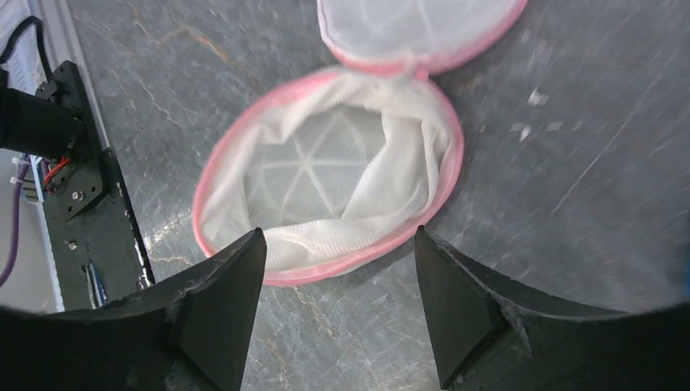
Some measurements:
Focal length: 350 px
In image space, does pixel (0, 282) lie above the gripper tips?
no
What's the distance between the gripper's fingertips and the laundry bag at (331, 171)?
12.5 centimeters
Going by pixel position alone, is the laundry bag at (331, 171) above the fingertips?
yes
